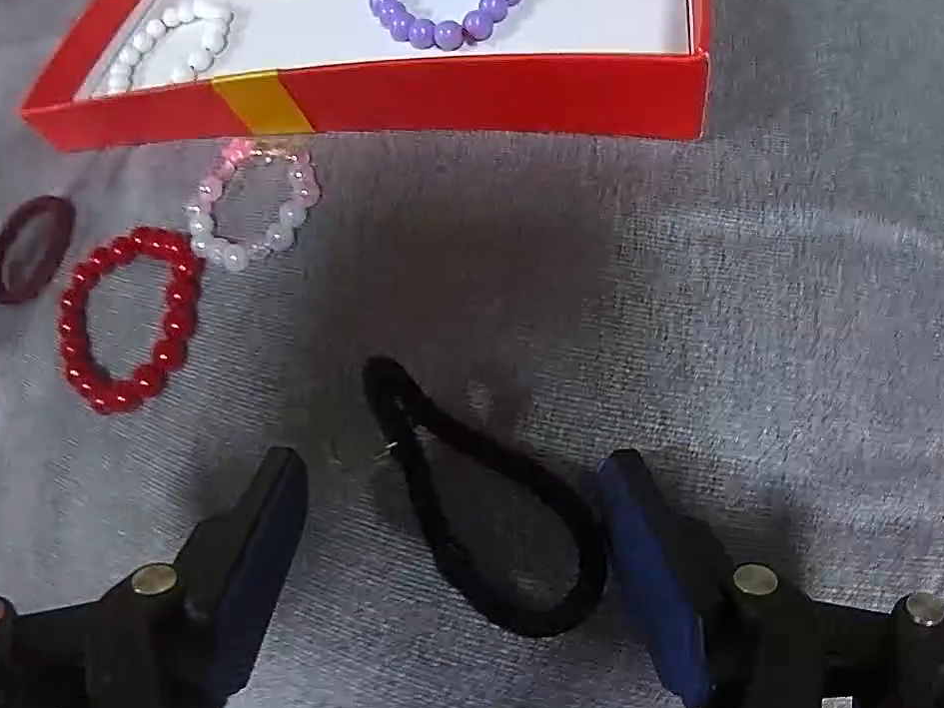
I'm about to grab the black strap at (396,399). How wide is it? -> 2.7 centimetres.
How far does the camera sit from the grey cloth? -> 11.8 centimetres.
